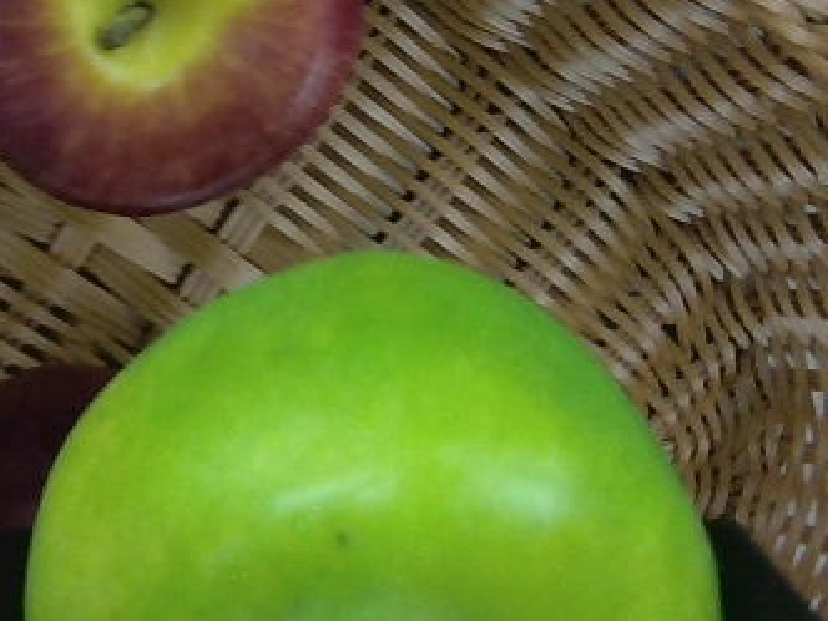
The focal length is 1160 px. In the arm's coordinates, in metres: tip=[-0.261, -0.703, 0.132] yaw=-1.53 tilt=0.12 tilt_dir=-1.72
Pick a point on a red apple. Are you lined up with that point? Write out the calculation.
Red apple: pixel (150, 11)
Going straight down, the gripper lands at: (272, 334)
Gap right in the picture ≈ -0.026 m
Gap up in the picture ≈ 0.076 m
Picture right, in the arm's axes = (cos(yaw), sin(yaw)) = (cos(-1.53), sin(-1.53)) = (0.041, -0.999)
Picture up, in the arm's axes = (-sin(yaw), cos(yaw)) = (0.999, 0.041)
Move = gap right × picture right + gap up × picture up = -0.026 × (0.041, -0.999) + 0.076 × (0.999, 0.041) = (0.075, 0.029) m
Target = tip + move = (-0.261, -0.703) + (0.075, 0.029) = (-0.186, -0.674) m
Distance to move = √(0.075² + 0.029²) = 0.080 m
Lined up (within 0.02 m)? 0.080 ≥ 0.02, so no
